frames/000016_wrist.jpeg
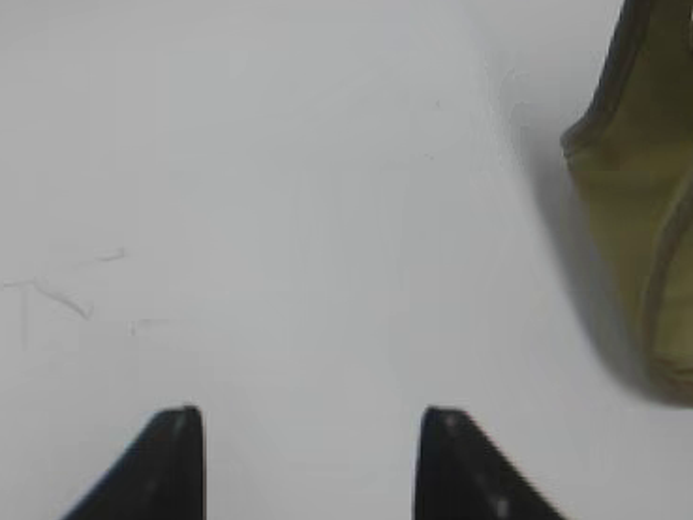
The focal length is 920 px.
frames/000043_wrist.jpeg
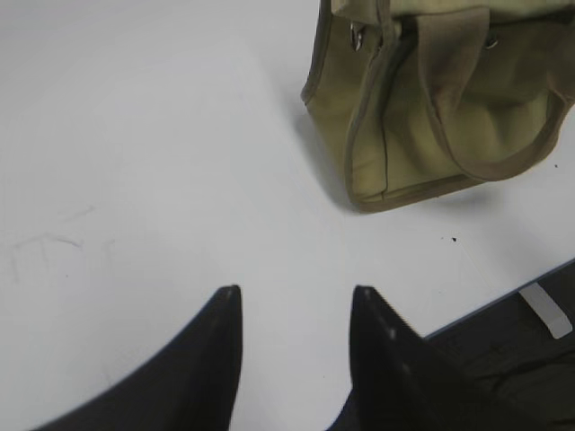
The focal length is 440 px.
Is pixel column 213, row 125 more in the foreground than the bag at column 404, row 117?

No.

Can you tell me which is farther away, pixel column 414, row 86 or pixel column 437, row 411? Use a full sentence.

Ranking pixel column 414, row 86 and pixel column 437, row 411 by depth, the farther comes out as pixel column 414, row 86.

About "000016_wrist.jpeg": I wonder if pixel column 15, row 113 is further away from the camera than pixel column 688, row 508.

Yes.

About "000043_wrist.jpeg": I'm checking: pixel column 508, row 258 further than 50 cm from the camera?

No.

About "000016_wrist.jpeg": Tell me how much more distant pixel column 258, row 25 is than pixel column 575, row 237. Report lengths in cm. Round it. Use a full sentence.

The additional distance from the camera to pixel column 258, row 25, beyond pixel column 575, row 237, is 11 cm.

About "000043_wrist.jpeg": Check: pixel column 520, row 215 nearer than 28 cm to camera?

No.

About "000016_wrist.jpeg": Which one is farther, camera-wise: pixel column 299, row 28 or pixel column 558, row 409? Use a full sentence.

Of pixel column 299, row 28 and pixel column 558, row 409, the one sitting further away is pixel column 299, row 28.

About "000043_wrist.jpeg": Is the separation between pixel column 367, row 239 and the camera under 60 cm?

Yes.

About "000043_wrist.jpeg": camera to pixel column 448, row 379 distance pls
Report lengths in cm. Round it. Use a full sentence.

The distance from the camera to pixel column 448, row 379 is 8 cm.

